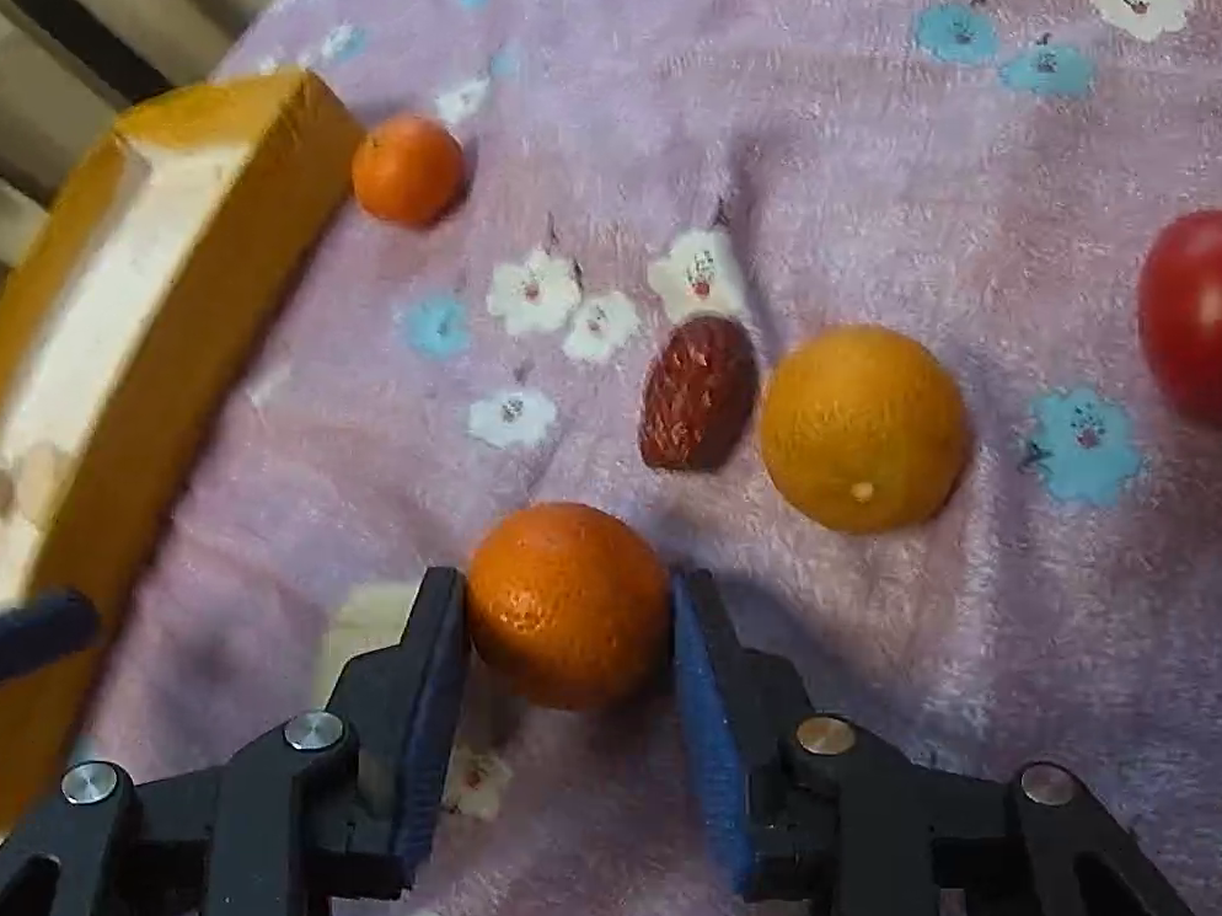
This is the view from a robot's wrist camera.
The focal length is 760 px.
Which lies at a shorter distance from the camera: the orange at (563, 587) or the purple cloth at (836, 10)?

orange

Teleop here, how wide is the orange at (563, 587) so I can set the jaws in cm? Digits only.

3.1

